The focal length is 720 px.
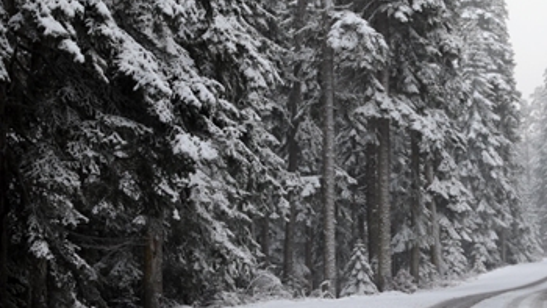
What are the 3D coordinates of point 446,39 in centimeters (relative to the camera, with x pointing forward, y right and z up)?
(2712, 667, 443)

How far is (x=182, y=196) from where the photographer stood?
15.5 metres

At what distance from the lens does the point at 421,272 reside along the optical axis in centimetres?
3293

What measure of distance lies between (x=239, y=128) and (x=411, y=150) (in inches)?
646

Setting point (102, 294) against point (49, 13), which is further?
point (102, 294)

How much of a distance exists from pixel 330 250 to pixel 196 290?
5029 millimetres

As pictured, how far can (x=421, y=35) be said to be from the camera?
27.0 meters

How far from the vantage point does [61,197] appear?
42.5 ft

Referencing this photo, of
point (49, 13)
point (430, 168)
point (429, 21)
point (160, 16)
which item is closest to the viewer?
point (49, 13)

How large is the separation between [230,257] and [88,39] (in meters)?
8.75

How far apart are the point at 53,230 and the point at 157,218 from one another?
198 centimetres

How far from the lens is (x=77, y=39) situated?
1211 cm

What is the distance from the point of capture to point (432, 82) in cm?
2817

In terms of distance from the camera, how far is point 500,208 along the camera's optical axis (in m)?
51.6

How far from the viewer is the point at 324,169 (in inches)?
983

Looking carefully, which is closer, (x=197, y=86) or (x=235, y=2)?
(x=197, y=86)

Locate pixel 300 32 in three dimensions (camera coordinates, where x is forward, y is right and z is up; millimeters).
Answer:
(27367, 1085, 4617)

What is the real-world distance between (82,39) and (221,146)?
5315 mm

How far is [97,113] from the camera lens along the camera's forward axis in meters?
13.3

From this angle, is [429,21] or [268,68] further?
[429,21]

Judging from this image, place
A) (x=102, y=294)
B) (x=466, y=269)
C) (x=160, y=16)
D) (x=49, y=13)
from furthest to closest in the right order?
(x=466, y=269) > (x=102, y=294) > (x=160, y=16) > (x=49, y=13)

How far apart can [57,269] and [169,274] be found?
7.78 meters

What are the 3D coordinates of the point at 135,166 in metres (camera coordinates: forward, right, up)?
(13.46, -2.38, -0.21)
